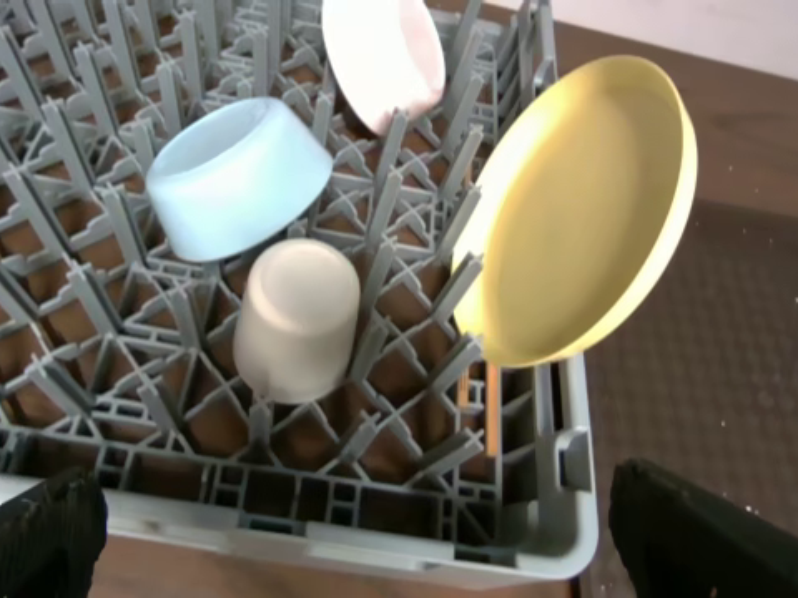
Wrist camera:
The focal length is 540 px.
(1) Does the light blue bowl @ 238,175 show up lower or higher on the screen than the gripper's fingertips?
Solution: Higher
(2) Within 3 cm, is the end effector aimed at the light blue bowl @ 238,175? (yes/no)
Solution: No
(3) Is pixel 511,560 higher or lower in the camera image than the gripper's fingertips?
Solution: Lower
